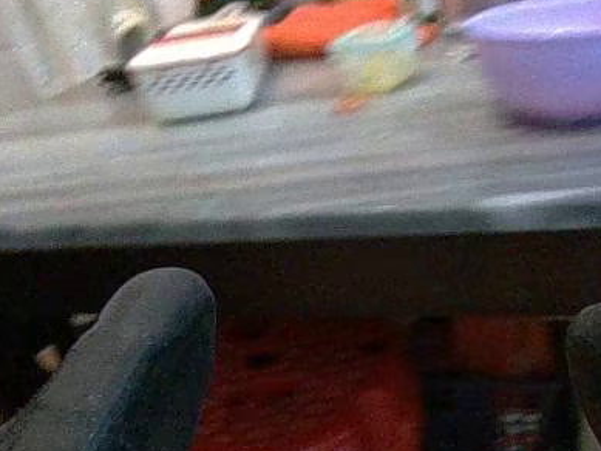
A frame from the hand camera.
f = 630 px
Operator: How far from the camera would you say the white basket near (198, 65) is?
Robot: Around 53 centimeters.
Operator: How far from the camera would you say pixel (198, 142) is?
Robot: Around 50 centimeters.
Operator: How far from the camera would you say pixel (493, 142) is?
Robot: Around 39 centimeters.
